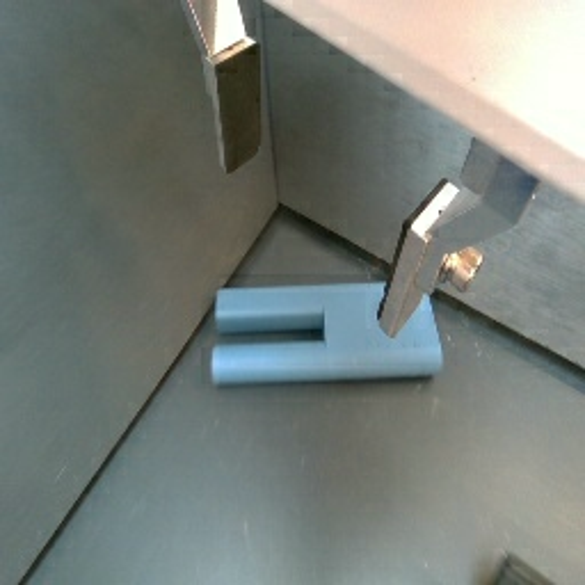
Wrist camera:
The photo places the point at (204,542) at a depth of 20.2 centimetres.
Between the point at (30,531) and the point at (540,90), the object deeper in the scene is the point at (30,531).
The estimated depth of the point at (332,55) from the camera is 28.7 centimetres.
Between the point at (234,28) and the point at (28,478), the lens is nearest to the point at (234,28).
